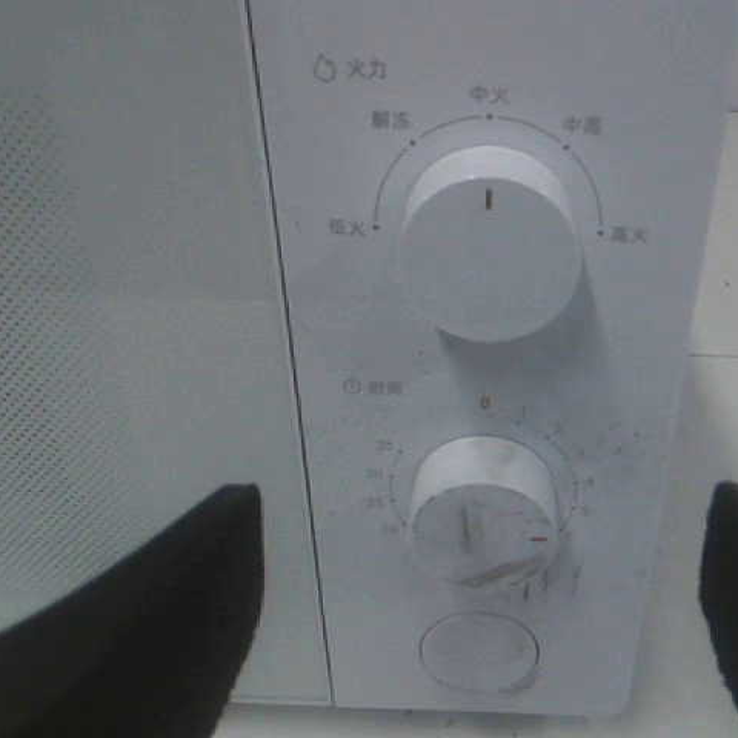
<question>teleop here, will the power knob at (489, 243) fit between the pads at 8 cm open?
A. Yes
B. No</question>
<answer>A.</answer>
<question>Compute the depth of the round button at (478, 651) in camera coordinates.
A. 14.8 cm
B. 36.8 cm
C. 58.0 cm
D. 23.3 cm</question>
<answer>D.</answer>
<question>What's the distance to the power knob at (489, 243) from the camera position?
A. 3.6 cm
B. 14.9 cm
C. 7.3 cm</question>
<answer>B.</answer>
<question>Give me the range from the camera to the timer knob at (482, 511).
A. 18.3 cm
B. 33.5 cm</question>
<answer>A.</answer>
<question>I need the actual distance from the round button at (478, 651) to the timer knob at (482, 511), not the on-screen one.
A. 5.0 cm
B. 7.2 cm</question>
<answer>B.</answer>
